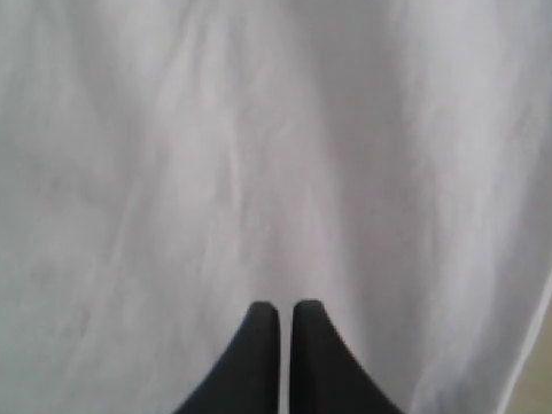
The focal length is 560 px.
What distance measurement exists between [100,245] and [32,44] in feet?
0.213

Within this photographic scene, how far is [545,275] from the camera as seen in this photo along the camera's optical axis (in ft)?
0.458

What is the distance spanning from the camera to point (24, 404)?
0.623 ft

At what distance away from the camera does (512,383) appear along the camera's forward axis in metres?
0.144

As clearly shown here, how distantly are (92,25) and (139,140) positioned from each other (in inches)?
1.43

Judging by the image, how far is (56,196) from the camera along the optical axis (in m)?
0.178

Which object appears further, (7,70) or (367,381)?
(7,70)

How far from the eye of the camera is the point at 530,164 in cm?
13.8

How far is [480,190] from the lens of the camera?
0.142 m

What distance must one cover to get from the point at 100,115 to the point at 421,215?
0.097m

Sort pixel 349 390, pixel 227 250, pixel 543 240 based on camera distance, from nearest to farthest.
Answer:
pixel 349 390
pixel 543 240
pixel 227 250

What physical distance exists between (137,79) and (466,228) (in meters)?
0.101

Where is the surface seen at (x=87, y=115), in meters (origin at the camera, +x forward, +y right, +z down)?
(0.171, -0.056, -0.028)

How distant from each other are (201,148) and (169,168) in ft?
0.039

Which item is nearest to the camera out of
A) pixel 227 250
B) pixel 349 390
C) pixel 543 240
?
pixel 349 390

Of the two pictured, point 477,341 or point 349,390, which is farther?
point 477,341

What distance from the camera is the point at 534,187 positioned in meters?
0.138

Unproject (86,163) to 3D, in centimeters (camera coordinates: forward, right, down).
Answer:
(17.3, -5.7, -1.3)

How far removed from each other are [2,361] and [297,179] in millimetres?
117

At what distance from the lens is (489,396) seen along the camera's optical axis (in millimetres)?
146

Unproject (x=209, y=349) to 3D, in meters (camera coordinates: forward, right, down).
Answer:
(0.169, -0.020, 0.042)

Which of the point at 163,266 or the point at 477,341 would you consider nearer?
the point at 477,341

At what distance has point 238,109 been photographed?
6.23 inches
